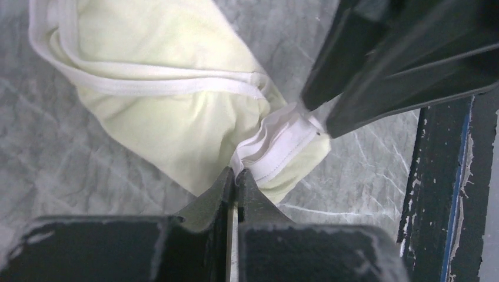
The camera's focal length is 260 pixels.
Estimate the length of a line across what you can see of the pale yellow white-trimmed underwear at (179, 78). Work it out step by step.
Actual size ≈ 9.8 cm
Endpoints: (112, 138), (234, 31)
Size in pixels = √((234 - 112)² + (138 - 31)²) = 162 px
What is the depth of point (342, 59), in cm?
13.4
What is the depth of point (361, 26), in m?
0.12
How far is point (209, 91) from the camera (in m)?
0.15
